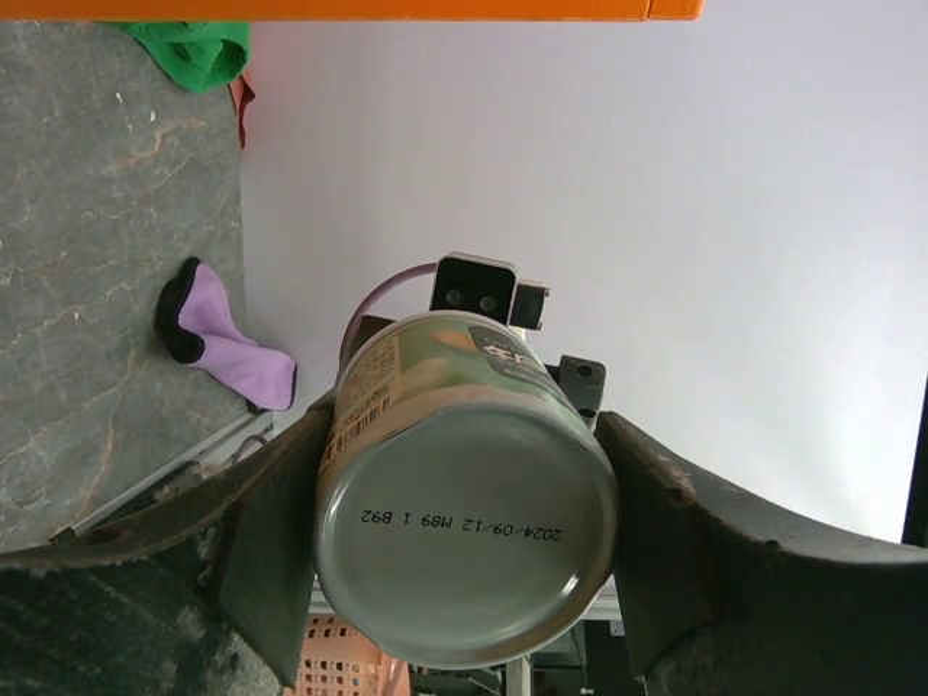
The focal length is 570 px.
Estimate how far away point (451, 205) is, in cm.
73.9
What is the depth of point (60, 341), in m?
0.40
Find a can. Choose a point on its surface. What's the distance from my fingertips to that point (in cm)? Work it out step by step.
Where the fingertips would meet: at (463, 420), depth ≈ 14.9 cm
Can: at (469, 518), depth ≈ 10.9 cm
Ahead = object depth − fingertip depth = 10.9 − 14.9 = -4.0 cm
Right of the fingertips ≈ 0.2 cm
Down from the fingertips ≈ 1.4 cm
Straight-line distance = √(ahead² + right² + down²) = √((-4.0)² + 0.2² + 1.4²) = 4.2 cm
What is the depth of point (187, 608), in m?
0.07
